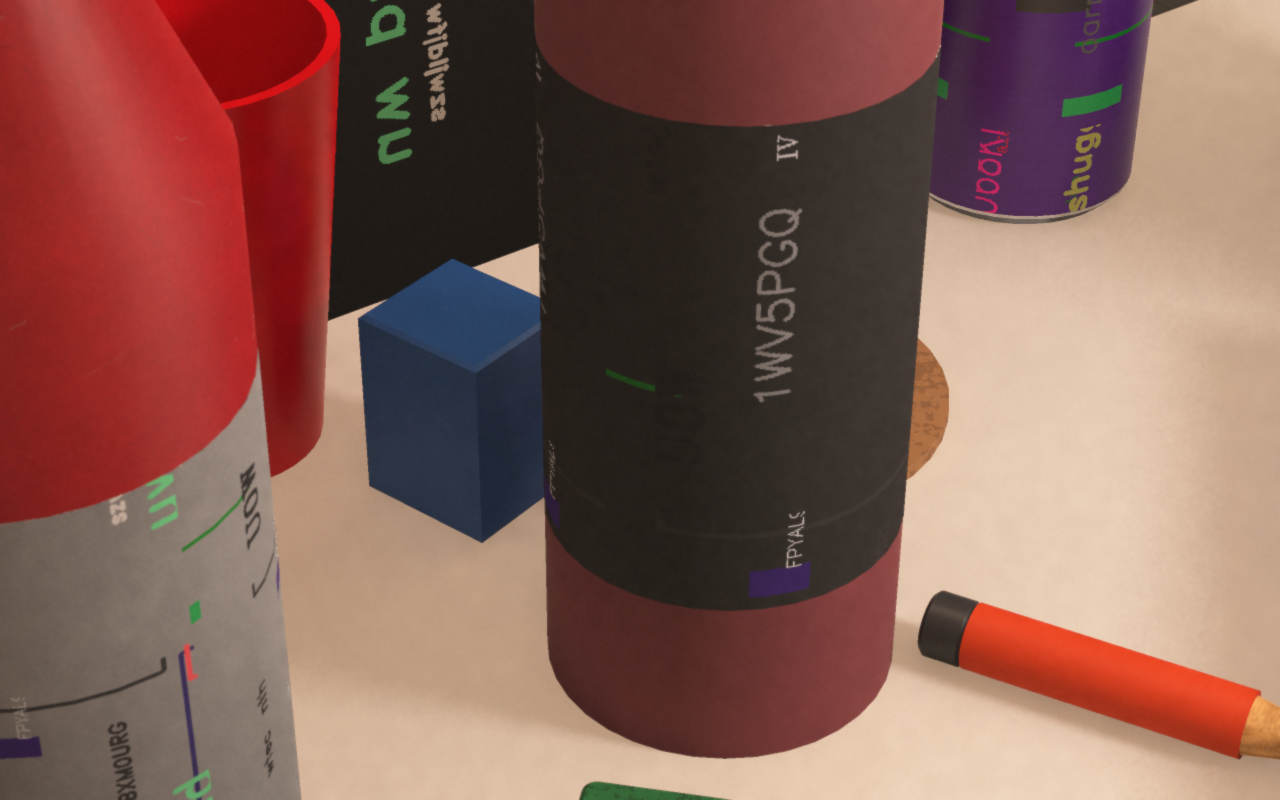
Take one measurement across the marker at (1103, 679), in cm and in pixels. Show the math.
Physical span ~ 1.5 cm
Endpoints: (1093, 711), (1114, 645)
Apparent span = sqrt((1114 - 1093)**2 + (711 - 645)**2) = 69 px
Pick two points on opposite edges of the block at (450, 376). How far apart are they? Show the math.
Physical span ~ 6.2 cm
Endpoints: (448, 261), (453, 528)
Apparent span = sqrt((453 - 448)**2 + (528 - 261)**2) = 267 px
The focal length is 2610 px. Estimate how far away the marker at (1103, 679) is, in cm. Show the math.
Depth = focal length * physical span / apparent span = 2610 * 1.5 / 69 = 56.7 cm
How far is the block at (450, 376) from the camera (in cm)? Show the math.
Depth = focal length * physical span / apparent span = 2610 * 6.2 / 267 = 60.6 cm
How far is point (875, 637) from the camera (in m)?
0.55
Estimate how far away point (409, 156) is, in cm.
106.9
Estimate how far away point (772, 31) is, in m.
0.45
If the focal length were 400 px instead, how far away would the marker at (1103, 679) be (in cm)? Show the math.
Depth = focal length * physical span / apparent span = 400 * 1.5 / 69 = 8.7 cm
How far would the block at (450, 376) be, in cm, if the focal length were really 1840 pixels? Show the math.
Depth = focal length * physical span / apparent span = 1840 * 6.2 / 267 = 42.7 cm
